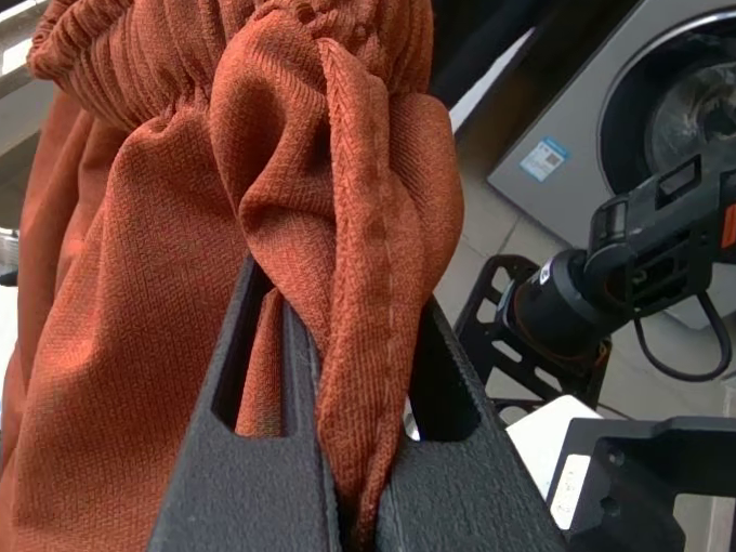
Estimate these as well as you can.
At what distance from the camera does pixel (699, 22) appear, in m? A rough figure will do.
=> Approximately 1.07 meters
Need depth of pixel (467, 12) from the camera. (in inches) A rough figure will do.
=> Approximately 32 inches
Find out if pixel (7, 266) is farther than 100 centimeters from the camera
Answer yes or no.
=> No
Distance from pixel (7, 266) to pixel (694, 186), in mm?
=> Approximately 665 millimeters
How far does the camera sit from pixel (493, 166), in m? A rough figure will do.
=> Approximately 1.77 meters
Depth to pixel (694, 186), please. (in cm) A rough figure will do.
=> Approximately 52 centimeters
